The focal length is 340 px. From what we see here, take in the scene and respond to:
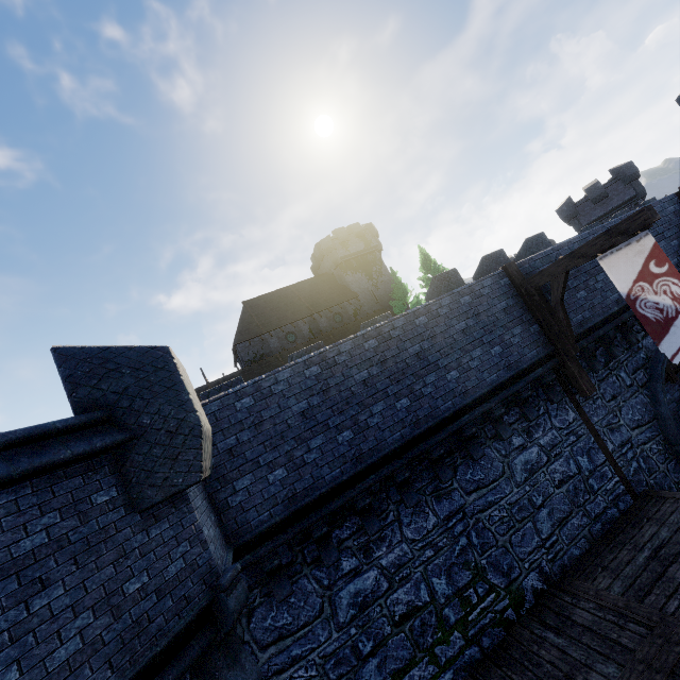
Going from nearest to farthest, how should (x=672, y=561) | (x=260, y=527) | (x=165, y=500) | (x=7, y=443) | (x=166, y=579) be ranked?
(x=7, y=443), (x=166, y=579), (x=165, y=500), (x=260, y=527), (x=672, y=561)

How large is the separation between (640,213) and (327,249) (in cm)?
3649

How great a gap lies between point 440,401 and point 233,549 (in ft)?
16.6

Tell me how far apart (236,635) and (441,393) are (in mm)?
5660

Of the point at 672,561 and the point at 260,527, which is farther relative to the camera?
the point at 672,561

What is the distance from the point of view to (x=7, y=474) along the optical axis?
3.04 meters

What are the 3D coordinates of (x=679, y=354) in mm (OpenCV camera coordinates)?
(7184, 304, 7195)

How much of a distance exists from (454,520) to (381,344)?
418cm

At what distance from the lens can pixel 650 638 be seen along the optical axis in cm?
562

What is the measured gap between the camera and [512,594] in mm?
7348

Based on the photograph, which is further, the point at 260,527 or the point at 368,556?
the point at 368,556

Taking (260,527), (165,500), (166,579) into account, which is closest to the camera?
(166,579)

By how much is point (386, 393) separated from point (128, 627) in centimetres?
542

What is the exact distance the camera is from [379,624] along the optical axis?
6.52m

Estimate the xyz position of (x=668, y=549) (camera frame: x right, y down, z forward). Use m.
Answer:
(6.82, 4.35, 7.05)

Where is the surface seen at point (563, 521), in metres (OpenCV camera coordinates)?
(5.39, 4.37, 8.20)

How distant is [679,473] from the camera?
9.62 metres

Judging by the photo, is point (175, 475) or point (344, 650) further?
point (344, 650)

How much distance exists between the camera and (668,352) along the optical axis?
7.34 m

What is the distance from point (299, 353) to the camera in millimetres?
11695

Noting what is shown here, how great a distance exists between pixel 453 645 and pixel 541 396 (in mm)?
6030

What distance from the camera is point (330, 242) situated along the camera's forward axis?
40875 mm

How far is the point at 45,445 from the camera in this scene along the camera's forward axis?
136 inches
